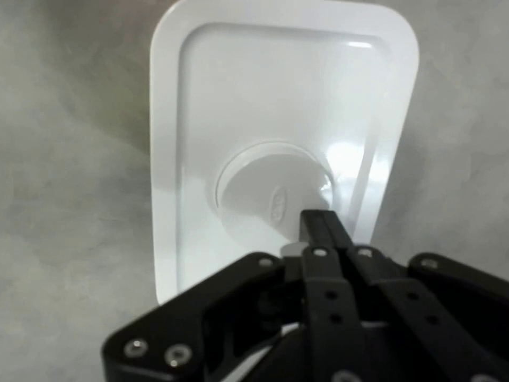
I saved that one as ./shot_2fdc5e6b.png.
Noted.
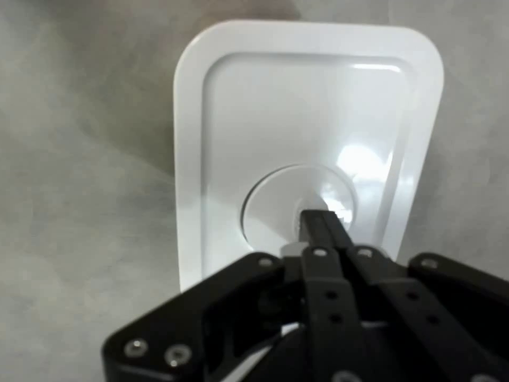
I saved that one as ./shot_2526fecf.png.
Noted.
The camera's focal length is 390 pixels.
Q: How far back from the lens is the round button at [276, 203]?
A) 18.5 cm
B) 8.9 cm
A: A)
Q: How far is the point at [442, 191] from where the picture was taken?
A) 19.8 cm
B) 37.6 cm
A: B)
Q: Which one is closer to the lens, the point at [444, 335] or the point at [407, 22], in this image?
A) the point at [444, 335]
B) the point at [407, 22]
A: A)
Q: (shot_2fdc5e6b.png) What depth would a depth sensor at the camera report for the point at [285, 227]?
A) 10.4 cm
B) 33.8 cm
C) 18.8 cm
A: C)
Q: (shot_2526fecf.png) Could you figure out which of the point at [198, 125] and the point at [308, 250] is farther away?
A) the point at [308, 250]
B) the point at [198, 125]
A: B)
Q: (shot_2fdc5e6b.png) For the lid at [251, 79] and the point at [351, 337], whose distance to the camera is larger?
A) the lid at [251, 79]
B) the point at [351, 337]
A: A)
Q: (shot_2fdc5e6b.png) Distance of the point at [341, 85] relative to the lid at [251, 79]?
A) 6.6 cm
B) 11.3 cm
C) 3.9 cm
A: C)
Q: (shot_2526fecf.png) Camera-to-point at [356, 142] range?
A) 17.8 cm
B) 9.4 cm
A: A)
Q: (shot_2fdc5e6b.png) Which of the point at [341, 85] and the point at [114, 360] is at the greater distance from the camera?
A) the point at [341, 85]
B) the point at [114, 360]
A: A)
